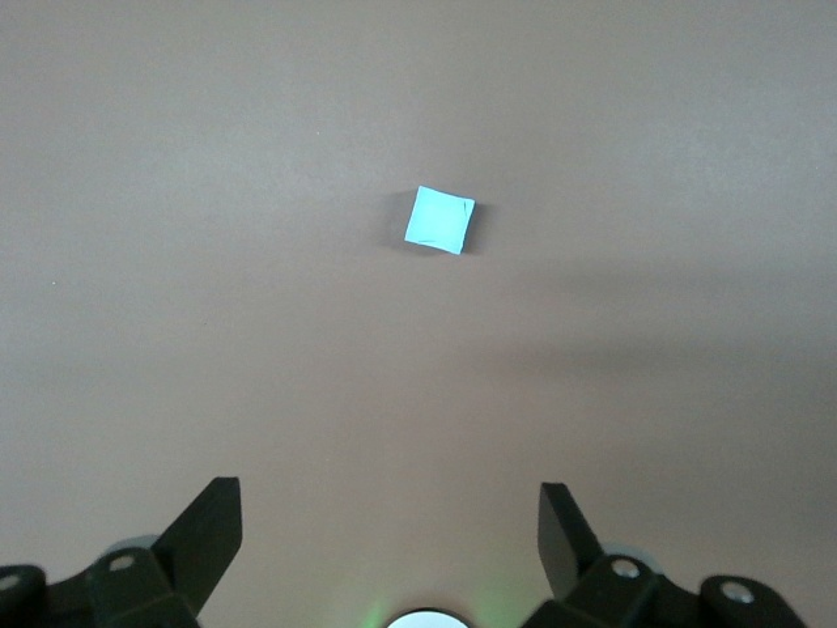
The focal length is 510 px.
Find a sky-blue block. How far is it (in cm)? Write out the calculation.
Position in the image: (440, 216)
Edge pixels: (412, 213), (466, 227)
Apparent span = sqrt((466 - 412)^2 + (227 - 213)^2) = 56 px
True span ≈ 6.0 cm
Distance from the camera = focal length * true span / apparent span = 510 * 6.0 / 56 = 54.6 cm
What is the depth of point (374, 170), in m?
0.58
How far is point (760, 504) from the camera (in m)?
0.64
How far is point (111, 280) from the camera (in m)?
0.62
